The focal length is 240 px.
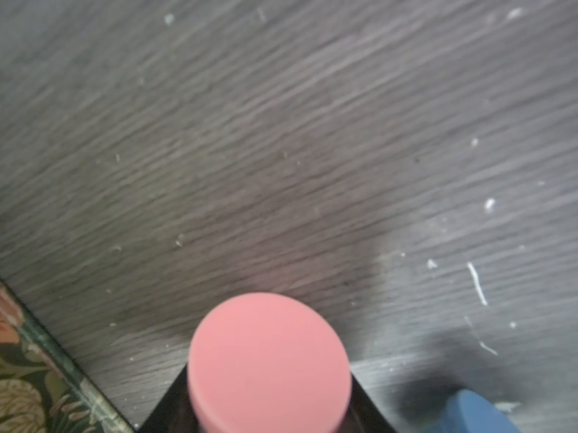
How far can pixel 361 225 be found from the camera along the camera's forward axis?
0.245 ft

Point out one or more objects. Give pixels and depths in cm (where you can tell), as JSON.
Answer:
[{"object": "dark woodgrain tabletop", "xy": [272, 150], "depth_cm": 6.8}, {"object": "pink round-capped plastic hourglass", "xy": [268, 351]}]

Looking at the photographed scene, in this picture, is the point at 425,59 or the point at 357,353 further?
the point at 357,353

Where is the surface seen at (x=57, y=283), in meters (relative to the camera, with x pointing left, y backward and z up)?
(0.096, -0.094, -0.026)

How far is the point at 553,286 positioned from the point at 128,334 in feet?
0.50

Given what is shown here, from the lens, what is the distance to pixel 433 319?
8.5cm

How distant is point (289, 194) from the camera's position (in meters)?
0.07

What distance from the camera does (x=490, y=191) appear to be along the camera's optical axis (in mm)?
68

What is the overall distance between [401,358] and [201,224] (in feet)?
0.28

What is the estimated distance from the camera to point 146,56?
0.06m

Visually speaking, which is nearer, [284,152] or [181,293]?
[284,152]

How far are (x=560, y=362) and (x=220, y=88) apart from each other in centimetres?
13.6

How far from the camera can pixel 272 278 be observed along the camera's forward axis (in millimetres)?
84

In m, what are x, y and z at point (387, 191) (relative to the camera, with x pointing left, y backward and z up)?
(-0.027, -0.070, 0.006)

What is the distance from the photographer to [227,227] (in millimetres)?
78

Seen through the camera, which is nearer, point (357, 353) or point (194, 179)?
point (194, 179)

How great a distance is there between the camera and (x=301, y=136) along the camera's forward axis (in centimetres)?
6.7

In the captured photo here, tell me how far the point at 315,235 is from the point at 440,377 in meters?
0.07
